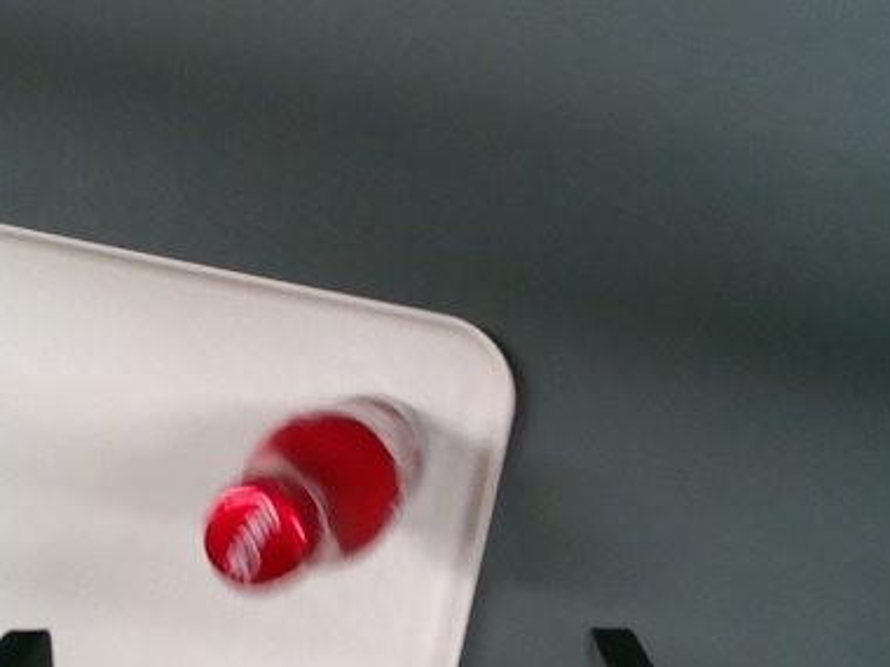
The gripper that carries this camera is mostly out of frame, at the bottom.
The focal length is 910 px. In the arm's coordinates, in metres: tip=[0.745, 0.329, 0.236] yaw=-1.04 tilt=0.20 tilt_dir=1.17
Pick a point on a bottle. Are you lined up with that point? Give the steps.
Bottle: at (326, 478)
Where the gripper would land: (399, 503)
Gap right in the picture: about -0.019 m
Gap up in the picture: about 0.015 m
Picture right, in the arm's axes = (cos(yaw), sin(yaw)) = (cos(-1.04), sin(-1.04)) = (0.506, -0.862)
Picture up, in the arm's axes = (-sin(yaw), cos(yaw)) = (0.862, 0.506)
Move = gap right * picture right + gap up * picture up = -0.019 * (0.506, -0.862) + 0.015 * (0.862, 0.506) = (0.003, 0.024) m
Target = tip + move = (0.745, 0.329) + (0.003, 0.024) = (0.748, 0.353) m
Length of the move = sqrt(0.003^2 + 0.024^2) = 0.024 m
Lined up (within 0.02 m)? 0.024 >= 0.02, so no
